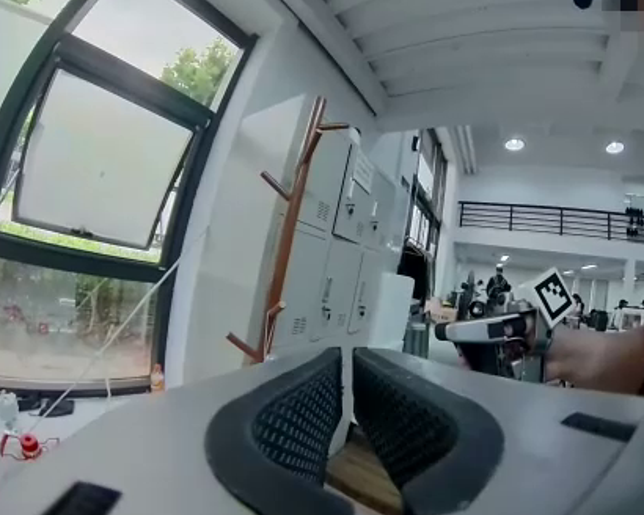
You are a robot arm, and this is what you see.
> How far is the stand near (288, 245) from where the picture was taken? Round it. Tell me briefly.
It's roughly 0.59 m from the lens.
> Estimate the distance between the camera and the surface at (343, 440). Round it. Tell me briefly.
Looks like 1.42 m.
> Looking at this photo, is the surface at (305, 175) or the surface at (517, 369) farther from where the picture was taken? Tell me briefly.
The farther one is the surface at (305, 175).
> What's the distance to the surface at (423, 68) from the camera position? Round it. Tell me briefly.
1.50 m or so.
